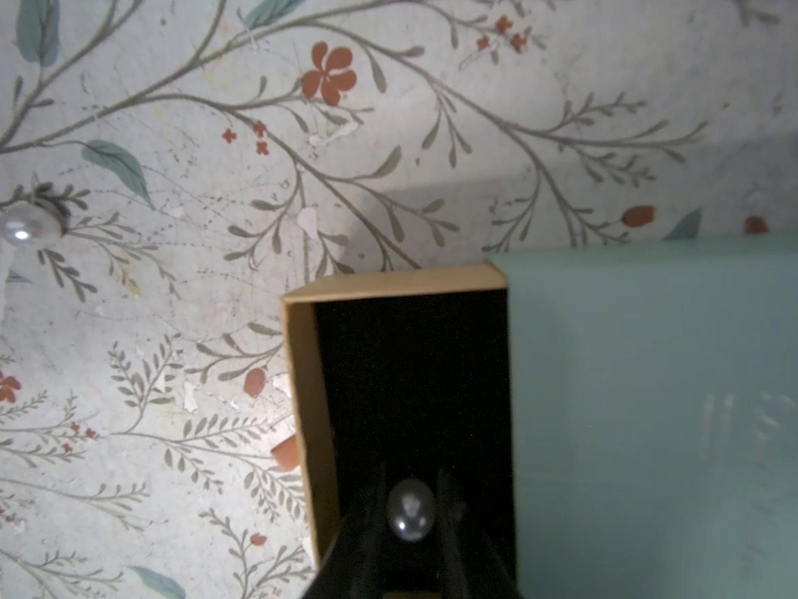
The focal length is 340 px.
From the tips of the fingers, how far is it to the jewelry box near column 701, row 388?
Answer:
71 millimeters.
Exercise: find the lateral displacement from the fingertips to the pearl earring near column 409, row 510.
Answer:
2 millimeters left.
